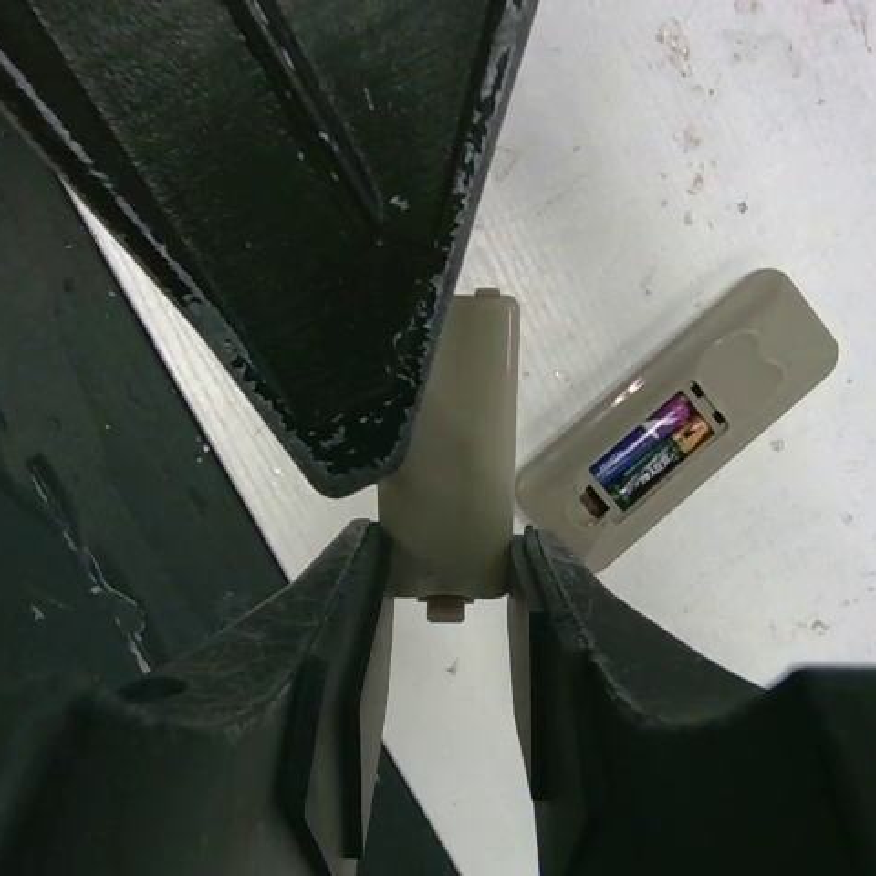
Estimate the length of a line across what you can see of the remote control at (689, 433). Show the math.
Physical size ≈ 4.7 cm
Edge pixels: (636, 372), (718, 467)
Size in the image = sqrt((718 - 636)^2 + (467 - 372)^2) = 125 px
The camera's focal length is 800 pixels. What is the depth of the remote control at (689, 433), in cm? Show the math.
Depth = focal length * physical size / size in the image = 800 * 4.7 / 125 = 30.1 cm
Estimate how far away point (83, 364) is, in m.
0.29
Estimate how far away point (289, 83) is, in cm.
8.0
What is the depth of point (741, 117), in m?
0.30
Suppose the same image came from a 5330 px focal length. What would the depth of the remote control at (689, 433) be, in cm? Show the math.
Depth = focal length * physical size / size in the image = 5330 * 4.7 / 125 = 200.4 cm
